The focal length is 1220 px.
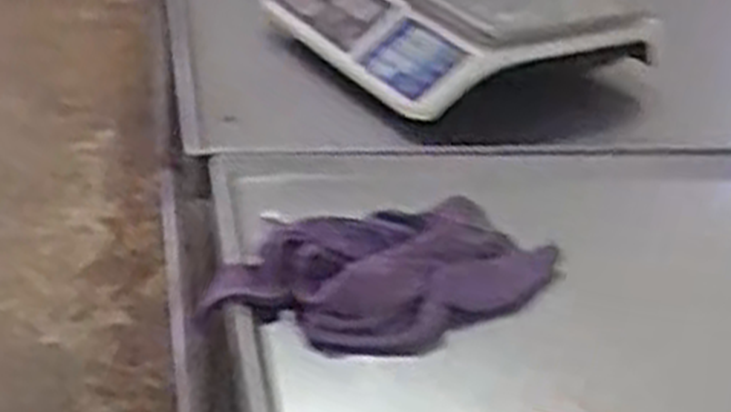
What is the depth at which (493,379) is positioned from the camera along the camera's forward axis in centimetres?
87.5

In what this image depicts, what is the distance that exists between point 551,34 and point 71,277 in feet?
3.665

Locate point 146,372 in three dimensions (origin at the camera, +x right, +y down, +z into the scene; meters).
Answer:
(-0.351, 0.266, 1.943)

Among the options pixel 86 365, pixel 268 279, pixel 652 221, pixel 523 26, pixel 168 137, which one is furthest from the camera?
pixel 168 137

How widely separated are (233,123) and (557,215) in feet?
1.051

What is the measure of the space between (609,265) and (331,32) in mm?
388

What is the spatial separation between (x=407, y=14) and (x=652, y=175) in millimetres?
288

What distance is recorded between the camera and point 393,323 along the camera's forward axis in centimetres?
92.5

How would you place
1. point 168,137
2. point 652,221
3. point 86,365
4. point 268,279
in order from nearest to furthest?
point 268,279
point 652,221
point 86,365
point 168,137

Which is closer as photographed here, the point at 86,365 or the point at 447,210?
the point at 447,210

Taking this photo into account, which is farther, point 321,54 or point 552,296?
point 321,54

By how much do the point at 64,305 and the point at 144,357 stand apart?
207 millimetres

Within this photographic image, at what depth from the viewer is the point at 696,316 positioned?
1.138 m

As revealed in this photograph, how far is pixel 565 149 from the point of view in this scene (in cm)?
122.3

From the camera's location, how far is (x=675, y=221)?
115.5 cm

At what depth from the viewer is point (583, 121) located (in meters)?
1.247

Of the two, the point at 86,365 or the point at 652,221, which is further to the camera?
the point at 86,365

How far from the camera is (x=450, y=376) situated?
88.2cm

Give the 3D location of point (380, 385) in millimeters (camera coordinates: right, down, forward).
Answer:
(11, 129, 880)

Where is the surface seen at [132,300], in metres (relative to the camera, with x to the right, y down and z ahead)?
(-0.392, 0.160, 2.051)

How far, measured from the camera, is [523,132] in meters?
1.213

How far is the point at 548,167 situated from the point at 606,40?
0.226 meters

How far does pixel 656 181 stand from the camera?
120.1 cm
